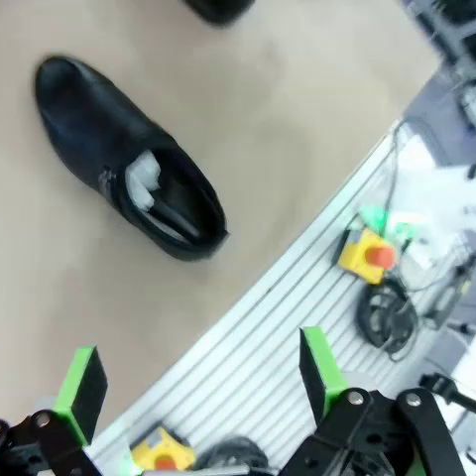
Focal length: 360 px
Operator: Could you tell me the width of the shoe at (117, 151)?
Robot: The shoe at (117, 151): about 3.2 inches.
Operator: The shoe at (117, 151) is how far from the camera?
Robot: Close to 11.9 inches.
